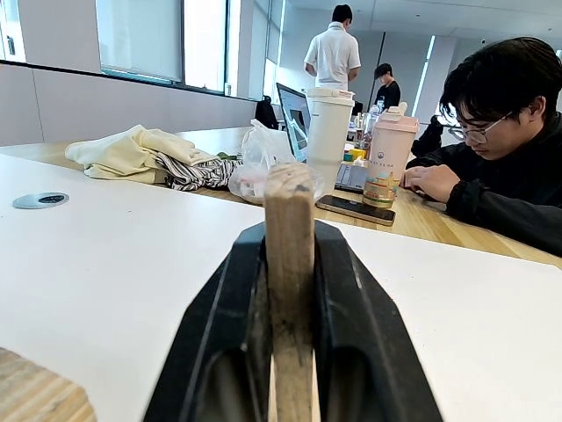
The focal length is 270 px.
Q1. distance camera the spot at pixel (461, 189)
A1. About 516 mm.

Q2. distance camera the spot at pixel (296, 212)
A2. About 65 mm.

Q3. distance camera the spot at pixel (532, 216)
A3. About 426 mm.

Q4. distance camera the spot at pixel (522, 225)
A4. About 432 mm.

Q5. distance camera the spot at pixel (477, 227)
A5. About 488 mm.

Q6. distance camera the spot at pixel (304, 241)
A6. About 67 mm.

